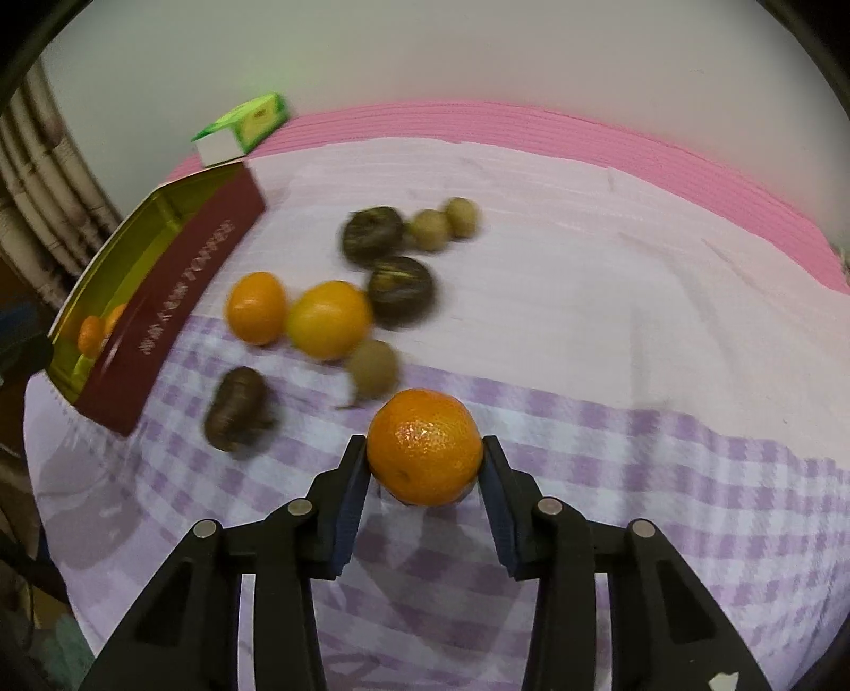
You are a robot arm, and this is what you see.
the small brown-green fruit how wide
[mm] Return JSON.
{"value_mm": 21}
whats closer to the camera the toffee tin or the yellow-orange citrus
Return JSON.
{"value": "yellow-orange citrus"}
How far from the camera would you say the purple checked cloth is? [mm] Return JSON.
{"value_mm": 120}
